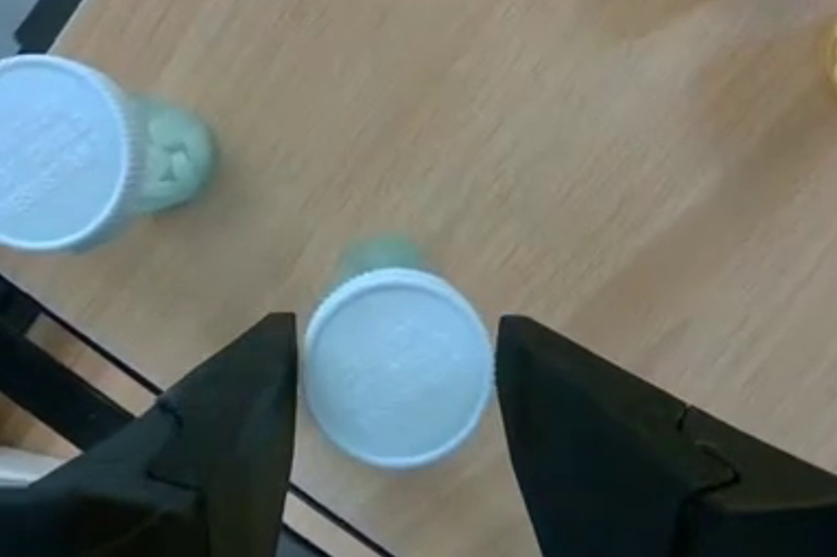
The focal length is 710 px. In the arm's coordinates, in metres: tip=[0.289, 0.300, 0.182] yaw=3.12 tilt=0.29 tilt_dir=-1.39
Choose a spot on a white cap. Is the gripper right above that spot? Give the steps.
White cap: at (396, 359)
Going straight down, the gripper lands at: (410, 349)
Gap right in the picture ~ -0.002 m
Gap up in the picture ~ 0.003 m
Picture right, in the arm's axes = (cos(yaw), sin(yaw)) = (cos(3.12), sin(3.12)) = (-1.000, 0.022)
Picture up, in the arm's axes = (-sin(yaw), cos(yaw)) = (-0.022, -1.000)
Move = gap right * picture right + gap up * picture up = -0.002 * (-1.000, 0.022) + 0.003 * (-0.022, -1.000) = (0.002, -0.003) m
Target = tip + move = (0.289, 0.300) + (0.002, -0.003) = (0.291, 0.297) m
Distance to move = sqrt(0.002**2 + (-0.003)**2) = 0.004 m
Lined up (within 0.02 m)? 0.004 < 0.02, so yes
